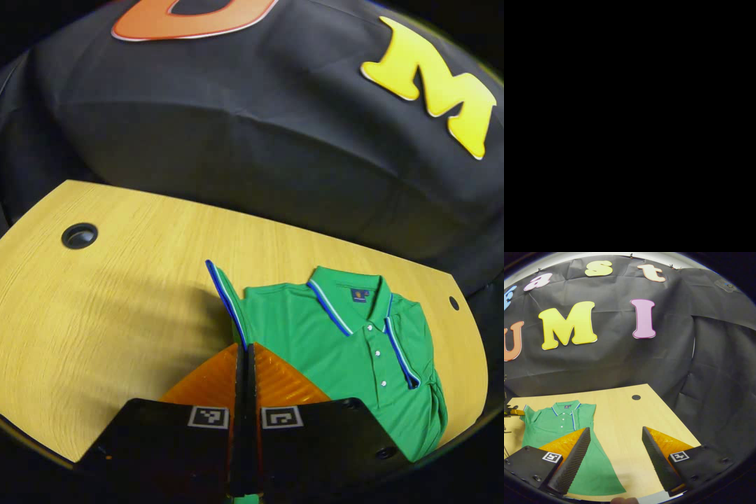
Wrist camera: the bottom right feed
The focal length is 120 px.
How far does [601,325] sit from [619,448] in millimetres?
690

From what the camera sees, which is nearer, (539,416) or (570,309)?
(539,416)

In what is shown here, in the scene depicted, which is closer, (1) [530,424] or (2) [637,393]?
(1) [530,424]

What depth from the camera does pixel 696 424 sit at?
2.500ft

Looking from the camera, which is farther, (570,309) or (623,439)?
(570,309)

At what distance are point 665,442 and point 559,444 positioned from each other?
0.365 feet

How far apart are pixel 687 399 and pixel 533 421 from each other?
43.54 inches

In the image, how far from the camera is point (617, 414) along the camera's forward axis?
0.52 metres

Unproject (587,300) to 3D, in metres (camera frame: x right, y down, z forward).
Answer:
(-0.229, -0.529, 0.471)

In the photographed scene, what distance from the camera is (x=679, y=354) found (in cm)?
76.0

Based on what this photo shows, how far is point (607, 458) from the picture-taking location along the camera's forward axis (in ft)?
0.94

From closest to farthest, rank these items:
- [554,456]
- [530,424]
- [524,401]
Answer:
1. [554,456]
2. [530,424]
3. [524,401]

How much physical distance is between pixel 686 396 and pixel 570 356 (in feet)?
3.10

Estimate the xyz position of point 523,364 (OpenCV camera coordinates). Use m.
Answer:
(-0.700, -0.113, 0.478)

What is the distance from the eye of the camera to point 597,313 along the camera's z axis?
0.53 m

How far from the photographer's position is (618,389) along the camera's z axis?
751mm

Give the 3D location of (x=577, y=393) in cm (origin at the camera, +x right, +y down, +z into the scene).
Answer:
(-34.9, 11.9, 68.4)

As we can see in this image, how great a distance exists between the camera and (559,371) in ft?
1.96

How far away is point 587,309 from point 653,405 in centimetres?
73.1

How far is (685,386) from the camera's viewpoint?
86.5cm

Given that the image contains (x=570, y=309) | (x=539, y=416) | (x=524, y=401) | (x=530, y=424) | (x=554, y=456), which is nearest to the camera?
(x=554, y=456)

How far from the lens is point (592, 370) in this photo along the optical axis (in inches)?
26.00

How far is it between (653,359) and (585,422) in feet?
1.95
